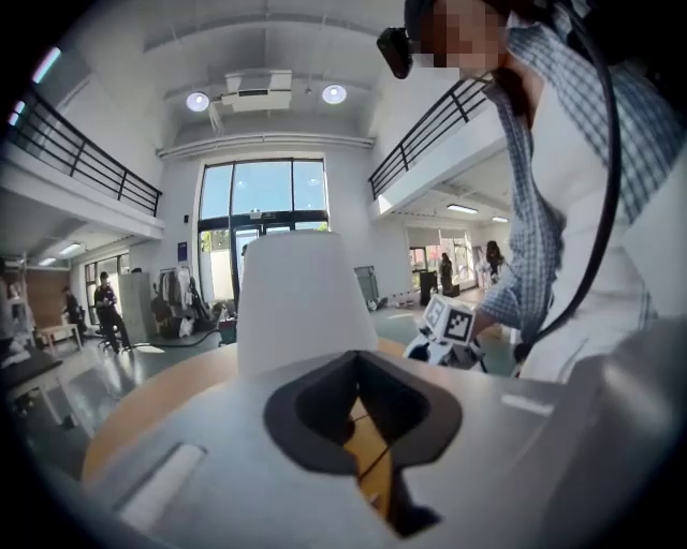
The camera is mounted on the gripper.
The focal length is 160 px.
(1) Quick one: the point at (x=231, y=339) nearer the lens than the point at (x=227, y=163)? Answer in JSON.
Solution: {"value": true}
(2) how far between the point at (x=246, y=210) and the point at (x=347, y=223)
(Unit: metres) Answer in JSON.
Solution: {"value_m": 2.48}
(3) Is the gap between the camera and the point at (x=246, y=210) smaller than 5 m? Answer in JSON.
Solution: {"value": true}
(4) i need the depth for the point at (x=366, y=231)
(Unit: metres) Answer in JSON.
Solution: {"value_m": 3.91}
(5) Estimate how far from the lens the point at (x=306, y=145) is. (Unit: metres) Answer in JSON.
Solution: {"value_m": 3.38}
(6) Any idea how far the point at (x=366, y=231) is from the point at (x=231, y=339)? (Unit: metres) Answer in JSON.
Solution: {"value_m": 3.60}
